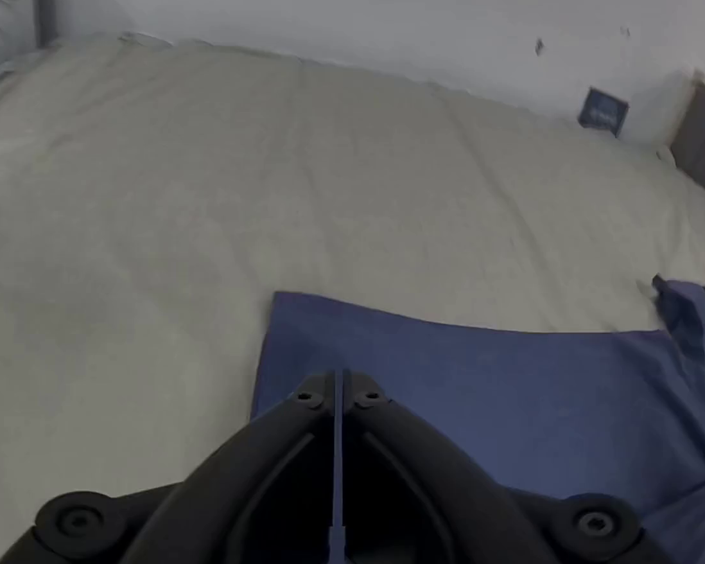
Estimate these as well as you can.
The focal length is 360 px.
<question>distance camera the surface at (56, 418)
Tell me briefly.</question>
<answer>The surface at (56, 418) is at a depth of 0.178m.</answer>
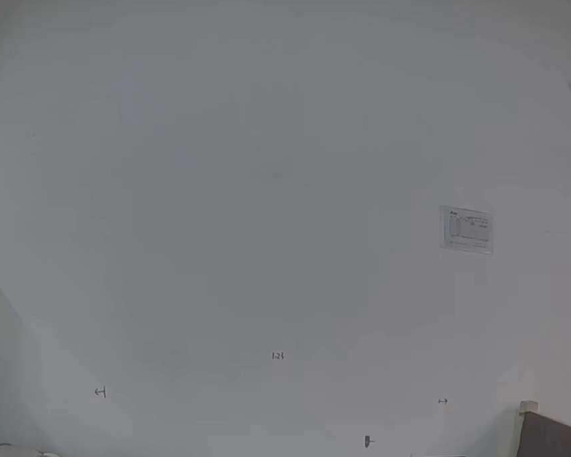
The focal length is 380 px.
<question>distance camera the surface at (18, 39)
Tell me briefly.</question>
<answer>The surface at (18, 39) is at a depth of 1.563m.</answer>
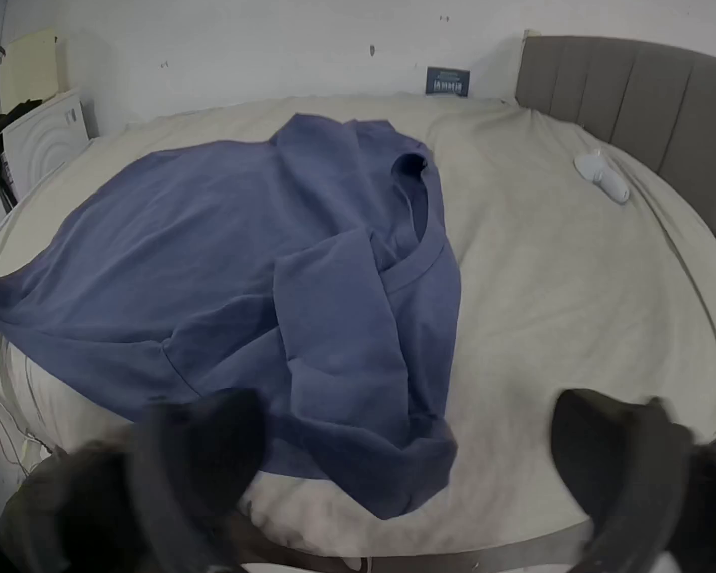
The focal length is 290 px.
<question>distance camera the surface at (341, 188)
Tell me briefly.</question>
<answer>The surface at (341, 188) is at a depth of 0.293m.</answer>
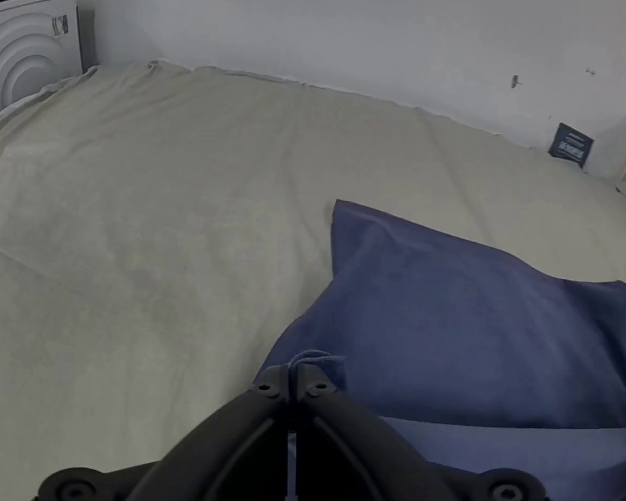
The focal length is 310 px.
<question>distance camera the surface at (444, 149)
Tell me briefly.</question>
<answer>The surface at (444, 149) is at a depth of 0.566m.</answer>
